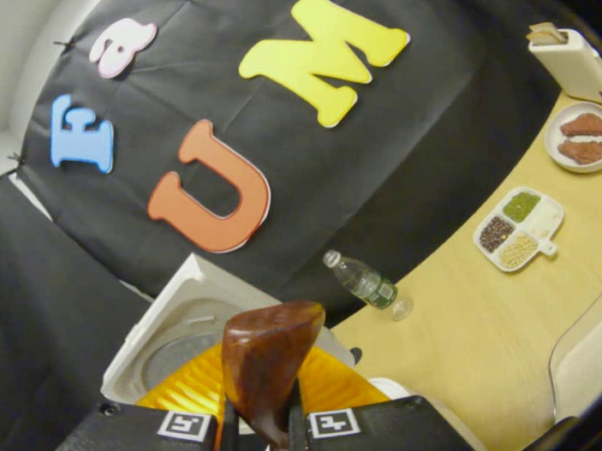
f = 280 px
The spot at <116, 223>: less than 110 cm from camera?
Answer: Yes.
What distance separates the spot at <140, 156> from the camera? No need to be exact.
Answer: Approximately 62 cm.
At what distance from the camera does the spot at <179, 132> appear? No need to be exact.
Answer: Approximately 60 cm.
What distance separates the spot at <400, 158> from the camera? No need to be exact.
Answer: Approximately 57 cm.
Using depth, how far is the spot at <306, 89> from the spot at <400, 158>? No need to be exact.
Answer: Approximately 27 cm.
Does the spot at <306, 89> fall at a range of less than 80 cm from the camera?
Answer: Yes.
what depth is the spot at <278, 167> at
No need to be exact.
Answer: Approximately 61 cm.
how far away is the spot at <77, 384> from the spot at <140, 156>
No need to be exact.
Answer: Approximately 87 cm.
